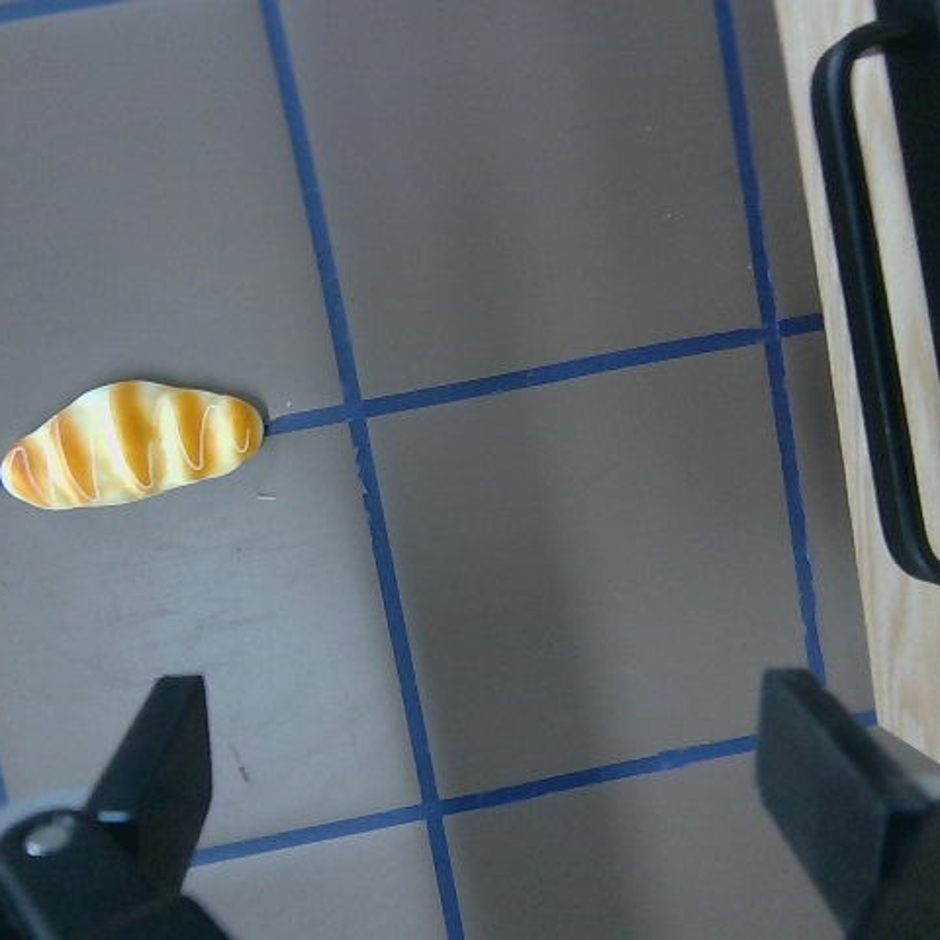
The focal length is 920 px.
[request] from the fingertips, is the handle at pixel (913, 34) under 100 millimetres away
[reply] no
